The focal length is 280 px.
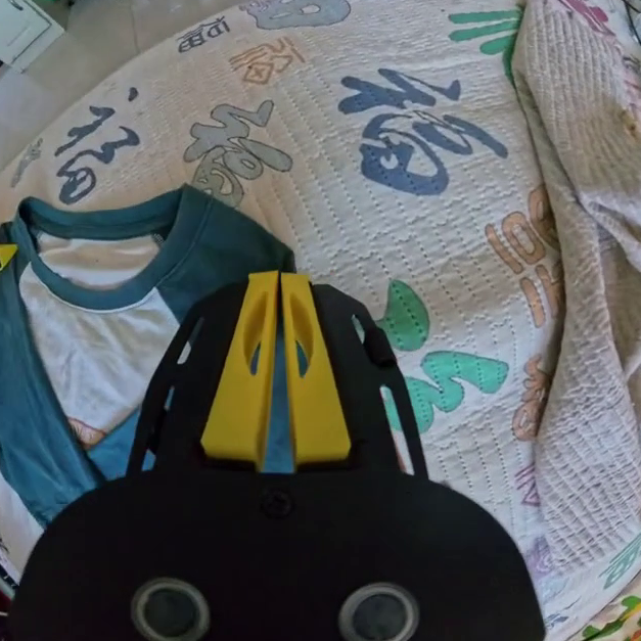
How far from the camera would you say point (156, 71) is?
18.8 cm

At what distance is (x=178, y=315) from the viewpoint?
0.194 metres

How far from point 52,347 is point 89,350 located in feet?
0.194

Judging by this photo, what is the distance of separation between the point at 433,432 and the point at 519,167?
21.3cm

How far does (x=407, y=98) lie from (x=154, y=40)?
32.0 cm

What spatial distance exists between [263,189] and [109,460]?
277 mm

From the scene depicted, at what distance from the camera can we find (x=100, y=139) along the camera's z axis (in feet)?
0.637

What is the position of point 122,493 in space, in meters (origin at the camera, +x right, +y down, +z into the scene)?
(-0.038, 0.037, 0.044)

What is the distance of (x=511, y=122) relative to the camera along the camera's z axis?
0.582 feet

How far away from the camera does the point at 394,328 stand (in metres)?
0.188

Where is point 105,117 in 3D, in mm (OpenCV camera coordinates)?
(-222, -208, 193)

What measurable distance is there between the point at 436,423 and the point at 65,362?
0.325m

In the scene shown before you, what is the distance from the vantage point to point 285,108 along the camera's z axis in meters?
0.184

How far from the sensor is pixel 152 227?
194 millimetres

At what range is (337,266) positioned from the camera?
19.0cm

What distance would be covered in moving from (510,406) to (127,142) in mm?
399

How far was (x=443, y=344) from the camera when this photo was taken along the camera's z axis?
18.6 cm

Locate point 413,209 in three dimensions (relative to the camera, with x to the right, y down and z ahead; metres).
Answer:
(0.066, -0.075, 0.184)
